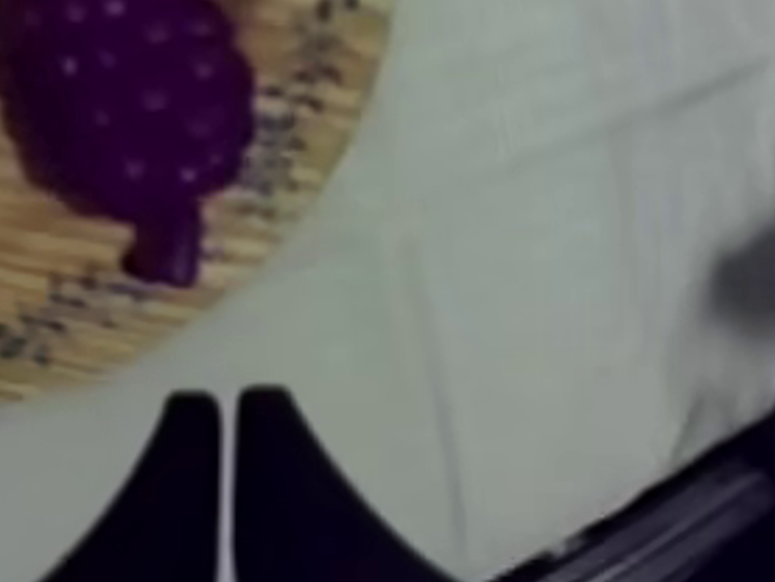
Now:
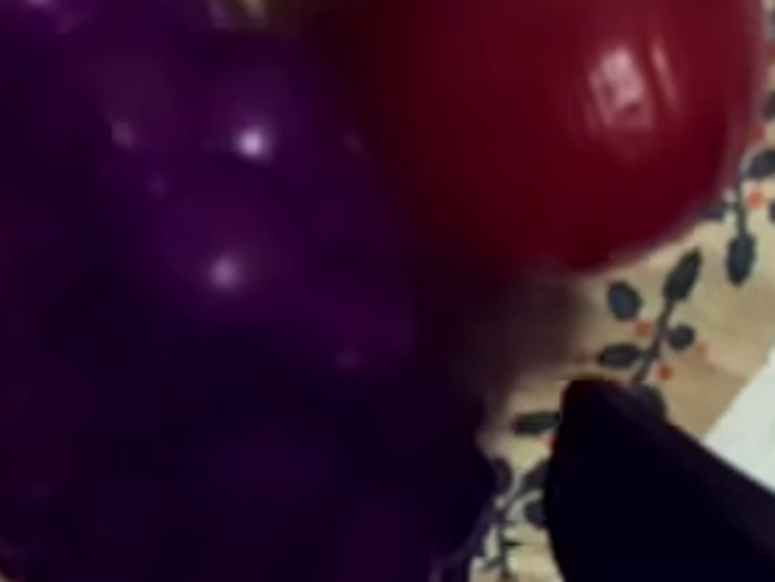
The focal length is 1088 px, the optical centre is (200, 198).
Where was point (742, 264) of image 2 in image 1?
out of view
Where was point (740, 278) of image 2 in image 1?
[352, 4]
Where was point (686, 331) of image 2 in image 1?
[337, 35]
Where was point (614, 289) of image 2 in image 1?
[293, 17]
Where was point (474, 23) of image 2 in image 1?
out of view
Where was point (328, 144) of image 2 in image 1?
out of view
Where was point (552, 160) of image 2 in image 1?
out of view
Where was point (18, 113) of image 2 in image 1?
out of view
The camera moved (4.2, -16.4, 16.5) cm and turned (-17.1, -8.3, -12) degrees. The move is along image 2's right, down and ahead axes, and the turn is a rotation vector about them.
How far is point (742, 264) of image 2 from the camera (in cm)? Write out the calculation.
Same point in image 1: out of view, so can't triangulate
Depth by eye ≈ 15.5 cm
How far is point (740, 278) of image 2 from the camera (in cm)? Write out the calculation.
Same point in image 1: (352, 4)
Lens distortion: too large to triangulate
Depth by eye ≈ 15.6 cm
